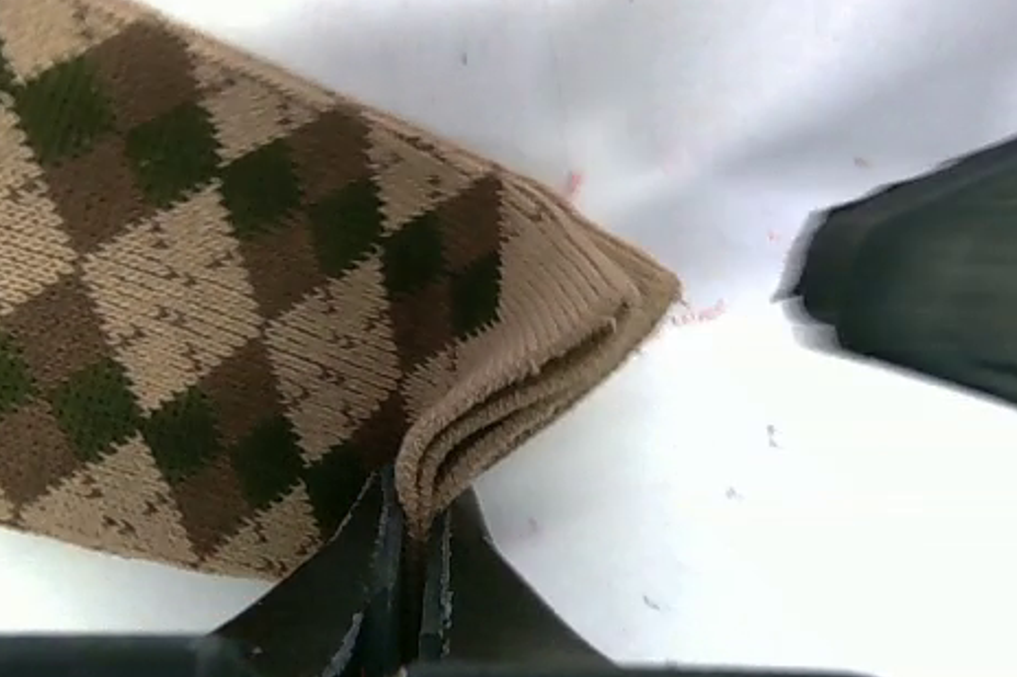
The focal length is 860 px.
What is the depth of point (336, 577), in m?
0.096
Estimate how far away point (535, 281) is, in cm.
14.1
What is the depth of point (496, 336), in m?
0.143
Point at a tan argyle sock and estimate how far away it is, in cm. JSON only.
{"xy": [119, 288], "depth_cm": 12.6}
